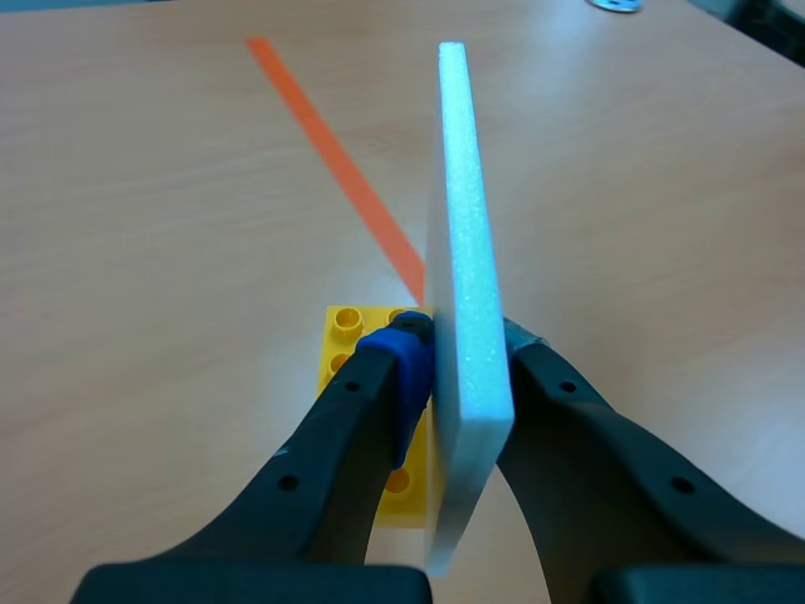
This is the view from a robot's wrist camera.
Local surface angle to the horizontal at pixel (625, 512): 90°
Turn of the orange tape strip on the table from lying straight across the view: 62°
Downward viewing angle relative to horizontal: 52°
